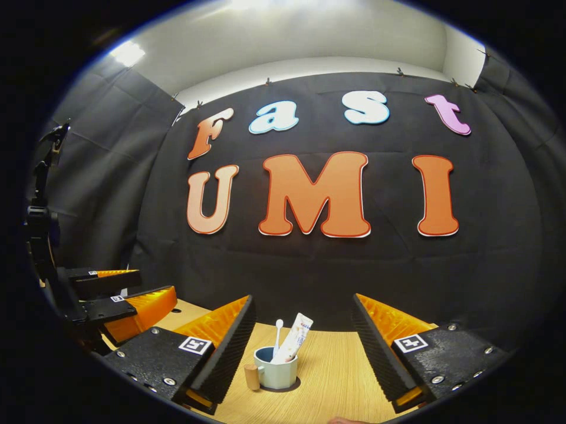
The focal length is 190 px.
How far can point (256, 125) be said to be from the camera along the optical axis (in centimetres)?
75.3

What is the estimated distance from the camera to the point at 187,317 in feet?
1.752

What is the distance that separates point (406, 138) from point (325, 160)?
1.019ft

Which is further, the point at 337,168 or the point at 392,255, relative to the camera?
the point at 337,168

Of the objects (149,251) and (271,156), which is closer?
(271,156)

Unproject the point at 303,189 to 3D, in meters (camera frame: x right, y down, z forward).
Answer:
(0.065, -0.081, 0.586)

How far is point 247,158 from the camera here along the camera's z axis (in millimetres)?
711

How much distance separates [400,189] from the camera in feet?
1.574

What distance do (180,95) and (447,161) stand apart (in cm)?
175.1

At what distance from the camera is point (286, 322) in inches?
21.16

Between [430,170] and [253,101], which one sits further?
[253,101]

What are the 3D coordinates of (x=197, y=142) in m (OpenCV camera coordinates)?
(-0.469, -0.421, 0.879)

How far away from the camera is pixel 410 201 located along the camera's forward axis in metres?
0.463

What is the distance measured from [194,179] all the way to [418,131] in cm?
95.8

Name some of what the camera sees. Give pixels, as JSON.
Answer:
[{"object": "toothpaste", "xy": [295, 341]}]

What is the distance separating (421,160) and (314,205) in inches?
15.68

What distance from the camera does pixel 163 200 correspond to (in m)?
0.832

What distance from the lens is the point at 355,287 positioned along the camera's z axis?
0.485m
